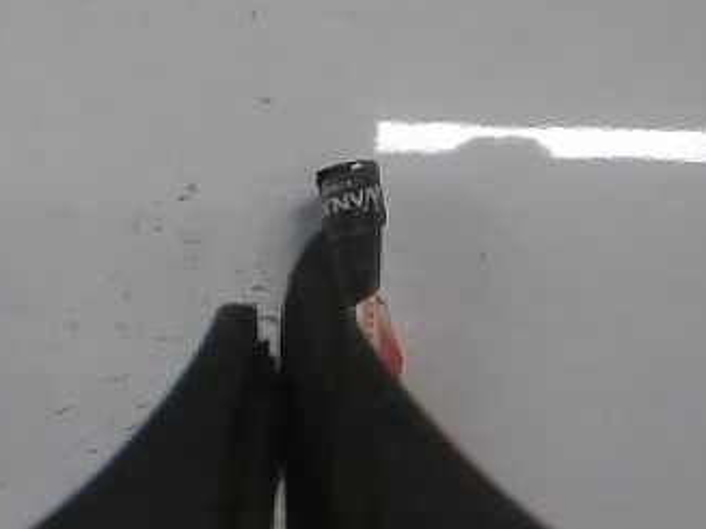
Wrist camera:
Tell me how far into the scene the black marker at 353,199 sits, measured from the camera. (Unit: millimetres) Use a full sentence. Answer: The camera sees the black marker at 353,199 at a depth of 338 mm.
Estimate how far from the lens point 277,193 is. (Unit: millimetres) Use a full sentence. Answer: The distance from the camera to point 277,193 is 362 mm.
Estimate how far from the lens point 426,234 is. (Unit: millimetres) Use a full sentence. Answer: Point 426,234 sits 366 mm from the camera.
